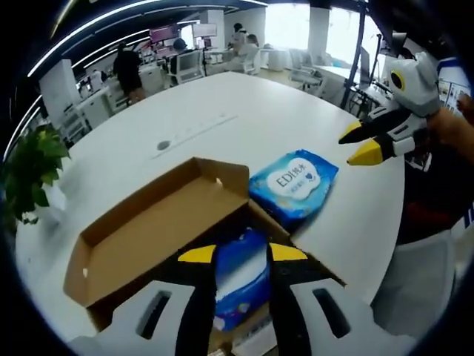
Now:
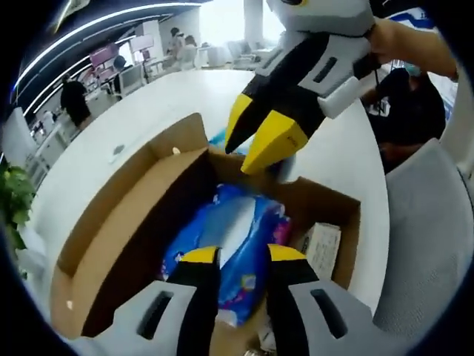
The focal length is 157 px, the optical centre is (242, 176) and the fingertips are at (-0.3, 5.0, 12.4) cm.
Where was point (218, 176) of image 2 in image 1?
[249, 222]
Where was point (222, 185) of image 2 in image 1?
[250, 228]
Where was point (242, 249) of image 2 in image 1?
[247, 287]
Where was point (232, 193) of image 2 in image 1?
[255, 238]
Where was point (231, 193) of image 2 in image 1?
[254, 238]
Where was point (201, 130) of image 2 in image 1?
[246, 182]
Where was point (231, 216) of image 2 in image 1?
[248, 259]
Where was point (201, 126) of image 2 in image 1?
[247, 180]
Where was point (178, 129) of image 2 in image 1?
[226, 168]
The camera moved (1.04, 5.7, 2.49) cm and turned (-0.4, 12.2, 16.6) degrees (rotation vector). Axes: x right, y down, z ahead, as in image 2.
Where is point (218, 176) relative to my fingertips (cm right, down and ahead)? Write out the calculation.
In image 1: (249, 222)
Lens distortion: small
Corrected for the turn = (249, 222) rotated by (0.4, -12.2, -16.6) degrees = (229, 222)
Shift in y = 222 − 176 = 46 px
Pixels from centre = 222 − 176 = 46 px
Depth = (focal length × move down − pixels from centre × move ahead) / shift = (157 × 5.7 − 46 × 2.49) / 46 = (894.9 − 114.54) / 46 = 780.36 / 46 = 17.0 cm
Right of the camera = (x − centre x) × depth / focal length = (218 − 242) × 17.0 / 157 = -2.6 cm
Down from the camera = (y − centre y) × depth / focal length = (176 − 176) × 17.0 / 157 = 0.0 cm
Offset = (right, down, depth) − fingertips = (-2.6, 0.0, 17.0) − (-0.3, 5.0, 12.4) = (-2.3, -5.0, 4.6) cm
If I closed now, would that point be between the fingertips? no
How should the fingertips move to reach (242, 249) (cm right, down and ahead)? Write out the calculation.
In image 1: (247, 287)
Lens distortion: too large to triangulate
Depth ≈ 11.0 cm
Right of the camera ≈ 0.0 cm
Down from the camera ≈ 5.5 cm
Offset = (right, down, depth) − fingertips = (0.0, 5.5, 11.0) − (-0.3, 5.0, 12.4) = (0.3, 0.5, -1.4) cm
If I closed now, would that point be between the fingertips? yes
